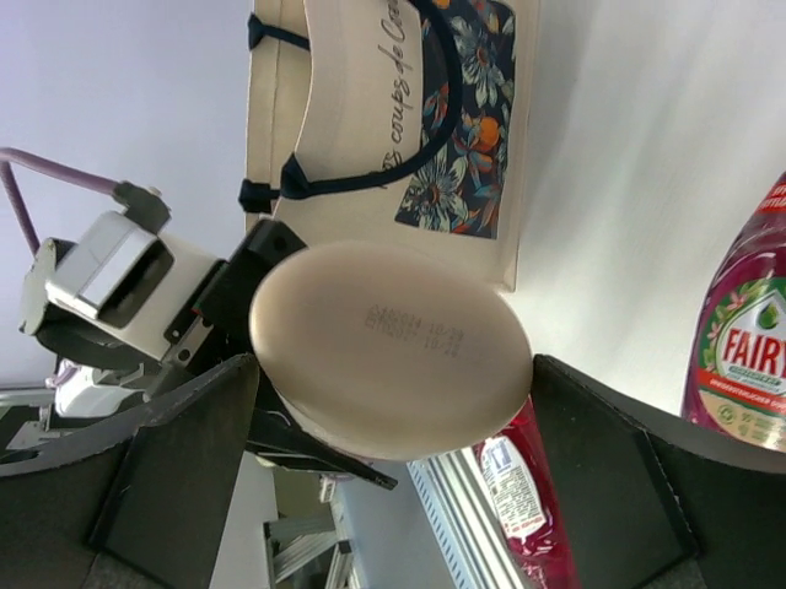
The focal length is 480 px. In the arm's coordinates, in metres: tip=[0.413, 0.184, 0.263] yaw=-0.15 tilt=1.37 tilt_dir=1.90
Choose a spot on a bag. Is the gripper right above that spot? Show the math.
Bag: pixel (391, 128)
Where the gripper would land: (392, 362)
Error right in the picture ≈ -0.191 m
Error up in the picture ≈ 0.202 m
Picture right, in the arm's axes = (cos(yaw), sin(yaw)) = (cos(-0.15), sin(-0.15)) = (0.989, -0.149)
Picture up, in the arm's axes = (-sin(yaw), cos(yaw)) = (0.149, 0.989)
Move = error right × picture right + error up × picture up = -0.191 × (0.989, -0.149) + 0.202 × (0.149, 0.989) = (-0.159, 0.228) m
New position = tip + move = (0.413, 0.184) + (-0.159, 0.228) = (0.254, 0.412) m
Distance to move = √((-0.159)² + 0.228²) = 0.278 m
Lined up (within 0.02 m)? 0.278 ≥ 0.02, so no
